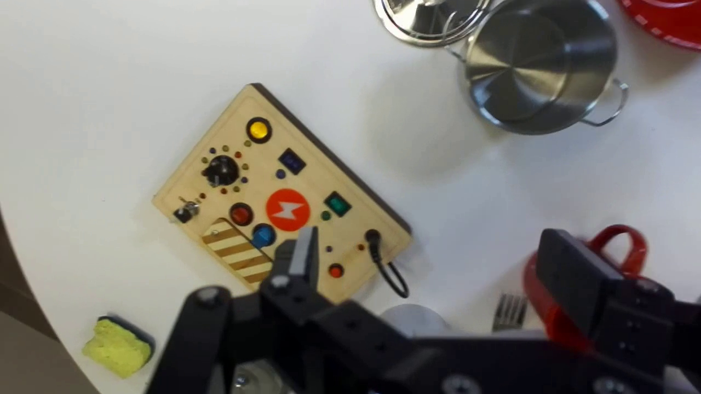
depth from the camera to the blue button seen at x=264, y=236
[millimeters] Its depth is about 359 mm.
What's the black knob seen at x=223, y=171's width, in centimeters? Probably around 3.1 cm.
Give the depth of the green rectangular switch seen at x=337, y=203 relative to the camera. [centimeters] Close to 34.7 cm.
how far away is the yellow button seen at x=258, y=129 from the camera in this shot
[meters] It's about 0.338 m away.
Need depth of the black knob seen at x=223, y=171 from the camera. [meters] Close to 0.349 m.
